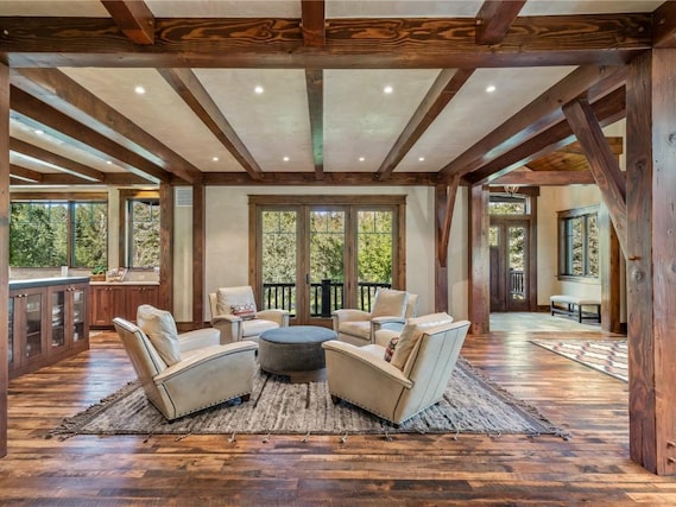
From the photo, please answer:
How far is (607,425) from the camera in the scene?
10.0 feet

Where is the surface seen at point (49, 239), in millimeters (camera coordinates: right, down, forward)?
(-5985, -296, 7506)

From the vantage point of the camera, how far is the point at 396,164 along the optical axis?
572 centimetres

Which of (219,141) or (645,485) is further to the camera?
(219,141)

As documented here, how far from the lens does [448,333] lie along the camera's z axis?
114 inches

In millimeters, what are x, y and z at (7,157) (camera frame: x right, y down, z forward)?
(-2235, -651, 2439)

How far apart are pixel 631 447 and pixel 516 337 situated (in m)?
3.92

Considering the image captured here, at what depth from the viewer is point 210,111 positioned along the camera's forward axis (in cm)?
359

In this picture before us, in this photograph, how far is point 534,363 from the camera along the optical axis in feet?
15.7

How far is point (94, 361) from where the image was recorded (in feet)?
15.4

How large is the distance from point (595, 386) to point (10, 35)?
573cm

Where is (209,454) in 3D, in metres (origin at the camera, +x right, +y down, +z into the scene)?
(-0.88, 1.37, 2.51)

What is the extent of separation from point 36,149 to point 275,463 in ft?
17.4

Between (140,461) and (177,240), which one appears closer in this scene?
(140,461)

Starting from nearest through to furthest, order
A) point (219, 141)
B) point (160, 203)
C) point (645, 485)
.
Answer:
1. point (645, 485)
2. point (219, 141)
3. point (160, 203)

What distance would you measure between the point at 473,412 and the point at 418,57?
2.82 m

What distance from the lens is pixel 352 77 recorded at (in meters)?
3.18

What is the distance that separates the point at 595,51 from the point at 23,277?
31.5 feet

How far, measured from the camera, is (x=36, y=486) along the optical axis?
2130 mm

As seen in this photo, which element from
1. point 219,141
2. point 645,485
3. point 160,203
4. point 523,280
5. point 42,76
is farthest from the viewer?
point 523,280

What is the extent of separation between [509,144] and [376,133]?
156cm

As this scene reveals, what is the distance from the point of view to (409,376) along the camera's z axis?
2.82 metres
